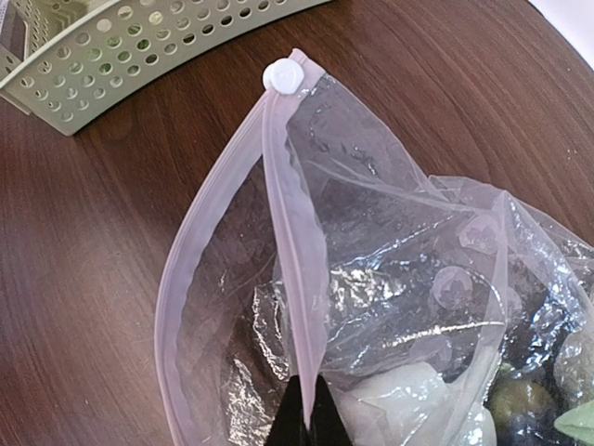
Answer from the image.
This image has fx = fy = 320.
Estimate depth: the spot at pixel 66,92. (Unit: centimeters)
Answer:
That's 15.1 cm.
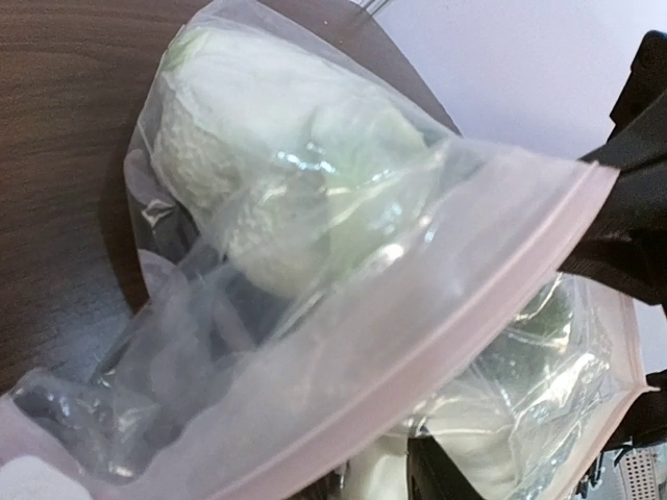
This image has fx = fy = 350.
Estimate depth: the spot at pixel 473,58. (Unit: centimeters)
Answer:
That's 50.9 cm.
